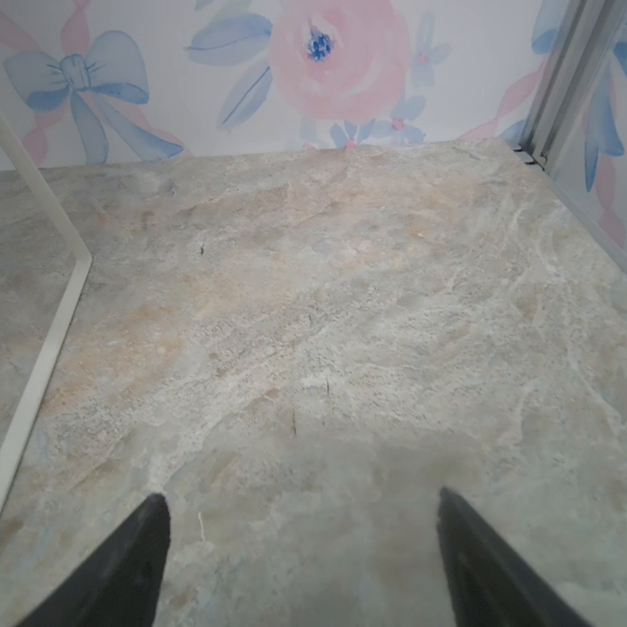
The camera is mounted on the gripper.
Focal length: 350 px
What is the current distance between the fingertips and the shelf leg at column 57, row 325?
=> roughly 8.9 inches
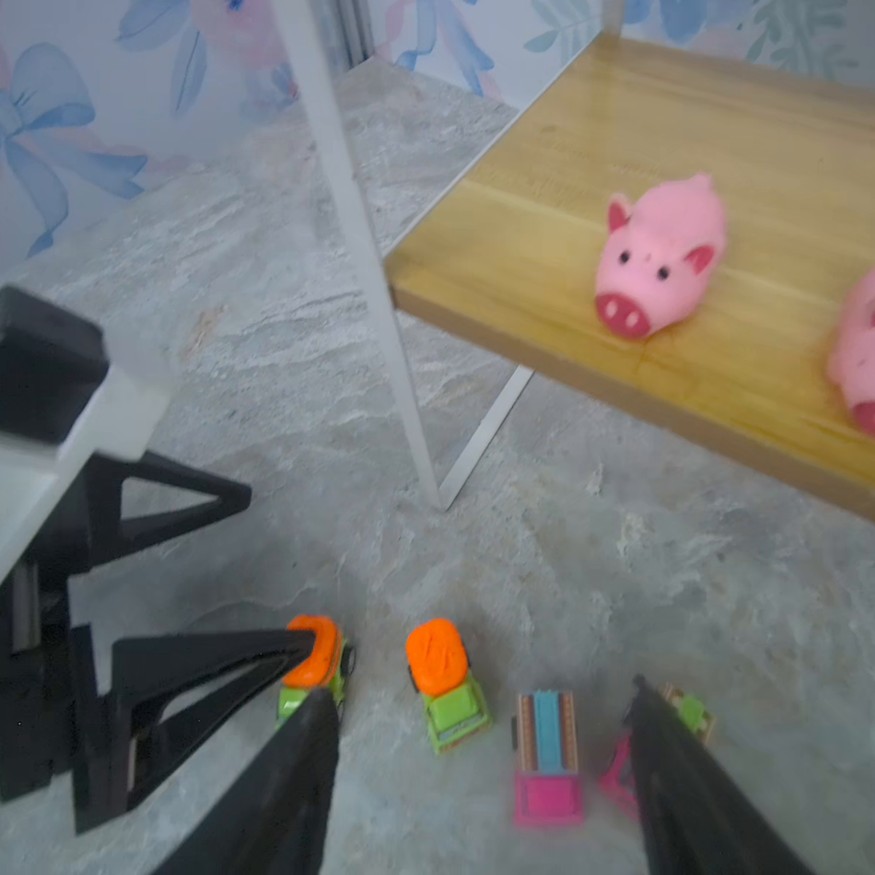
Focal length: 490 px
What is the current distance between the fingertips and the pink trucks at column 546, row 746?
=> roughly 5.3 inches
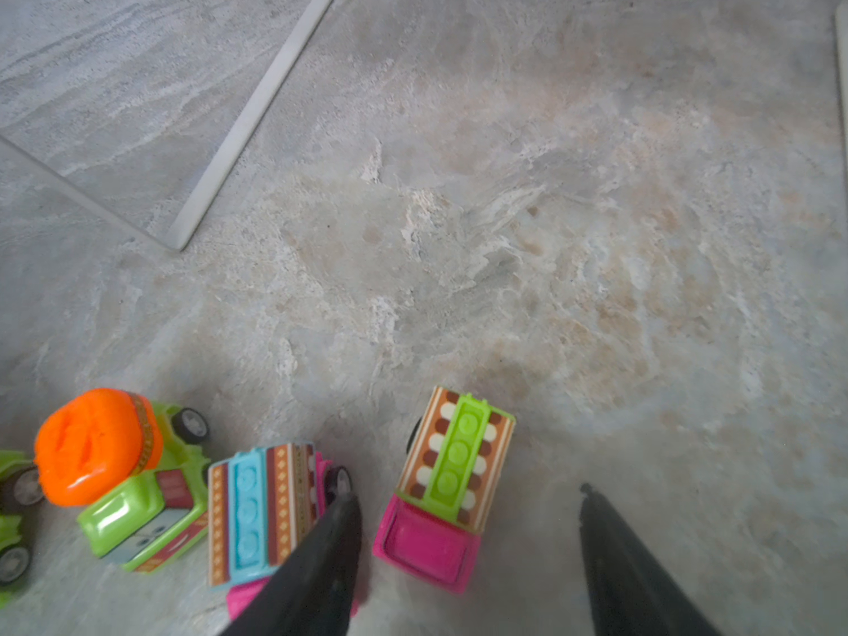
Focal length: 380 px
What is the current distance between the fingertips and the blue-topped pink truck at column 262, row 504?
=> roughly 2.1 inches
